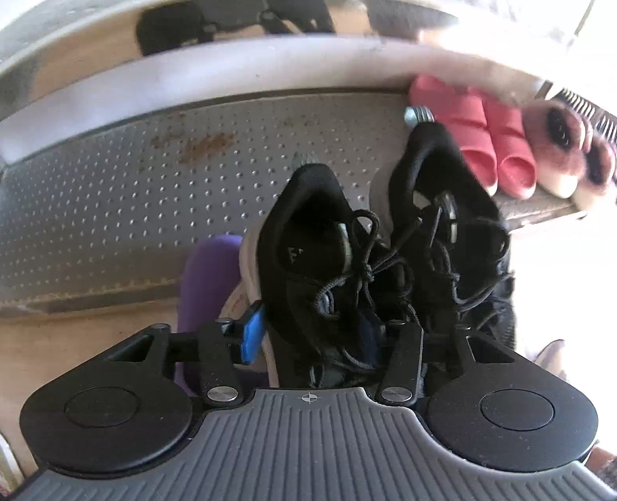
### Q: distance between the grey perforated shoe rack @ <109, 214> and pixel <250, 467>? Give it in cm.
Approximately 36.4cm

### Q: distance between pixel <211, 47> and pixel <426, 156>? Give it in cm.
Approximately 33.0cm

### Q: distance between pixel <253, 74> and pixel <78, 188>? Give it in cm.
Approximately 30.1cm

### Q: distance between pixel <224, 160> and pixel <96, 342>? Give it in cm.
Approximately 28.3cm

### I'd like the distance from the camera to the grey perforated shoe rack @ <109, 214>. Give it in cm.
Approximately 30.8cm

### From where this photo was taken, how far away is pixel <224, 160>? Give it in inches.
Approximately 13.8in

